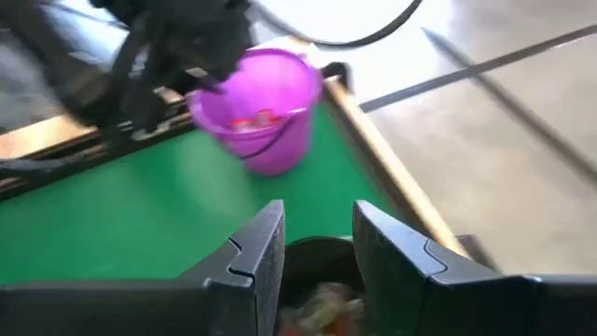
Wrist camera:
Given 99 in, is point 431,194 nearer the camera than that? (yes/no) yes
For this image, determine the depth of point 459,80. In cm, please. 169.4 cm
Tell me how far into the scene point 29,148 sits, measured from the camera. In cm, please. 59.0 cm
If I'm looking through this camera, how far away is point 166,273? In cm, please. 40.1 cm
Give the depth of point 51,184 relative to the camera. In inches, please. 20.6 in
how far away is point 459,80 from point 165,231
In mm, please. 1766 mm
